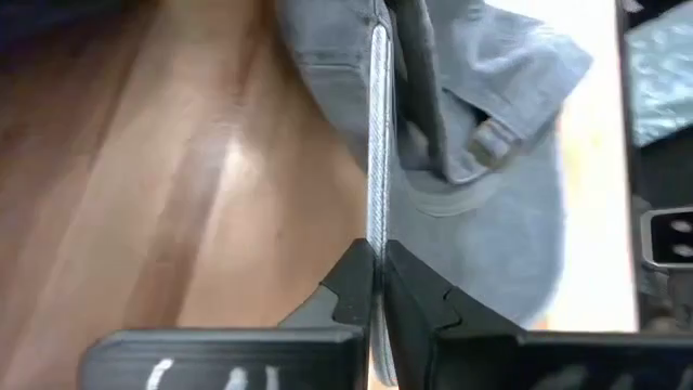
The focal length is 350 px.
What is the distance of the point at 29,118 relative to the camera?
0.12m

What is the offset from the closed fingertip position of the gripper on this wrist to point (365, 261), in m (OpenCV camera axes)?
(-0.006, -0.003, -0.022)

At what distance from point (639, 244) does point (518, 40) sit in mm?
202

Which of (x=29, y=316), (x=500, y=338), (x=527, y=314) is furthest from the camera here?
(x=527, y=314)

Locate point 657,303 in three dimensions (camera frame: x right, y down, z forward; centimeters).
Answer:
(23.8, 8.1, 26.7)

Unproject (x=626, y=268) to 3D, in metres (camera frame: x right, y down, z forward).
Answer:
(0.223, 0.056, 0.279)

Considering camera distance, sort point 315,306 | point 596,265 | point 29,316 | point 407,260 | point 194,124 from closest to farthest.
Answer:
point 315,306 → point 407,260 → point 29,316 → point 194,124 → point 596,265

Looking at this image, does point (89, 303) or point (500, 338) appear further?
point (89, 303)

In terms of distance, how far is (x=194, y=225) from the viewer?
142mm

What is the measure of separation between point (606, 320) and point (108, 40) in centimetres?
34.5

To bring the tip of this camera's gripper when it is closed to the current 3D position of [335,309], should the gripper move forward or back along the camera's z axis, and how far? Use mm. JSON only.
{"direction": "back", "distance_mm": 46}

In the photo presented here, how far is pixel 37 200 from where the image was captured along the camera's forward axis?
0.12 m

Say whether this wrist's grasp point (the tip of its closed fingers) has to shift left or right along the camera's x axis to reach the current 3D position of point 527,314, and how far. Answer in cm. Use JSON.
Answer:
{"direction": "right", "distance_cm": 8.1}

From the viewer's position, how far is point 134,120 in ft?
0.46

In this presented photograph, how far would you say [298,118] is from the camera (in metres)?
0.17

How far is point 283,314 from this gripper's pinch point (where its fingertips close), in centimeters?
6.6

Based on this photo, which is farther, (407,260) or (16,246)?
(16,246)

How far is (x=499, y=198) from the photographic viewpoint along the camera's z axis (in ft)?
0.62

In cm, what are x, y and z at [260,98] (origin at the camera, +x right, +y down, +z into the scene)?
(-4.2, -4.8, 16.7)

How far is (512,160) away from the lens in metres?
0.20

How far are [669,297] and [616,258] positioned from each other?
0.135 ft

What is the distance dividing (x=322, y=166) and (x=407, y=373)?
0.378 ft

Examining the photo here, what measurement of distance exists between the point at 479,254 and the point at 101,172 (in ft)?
0.56

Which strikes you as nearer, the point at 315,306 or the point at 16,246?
the point at 315,306

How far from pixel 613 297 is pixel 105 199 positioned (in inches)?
13.02

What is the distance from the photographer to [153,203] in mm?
137

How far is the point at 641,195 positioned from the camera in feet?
1.00
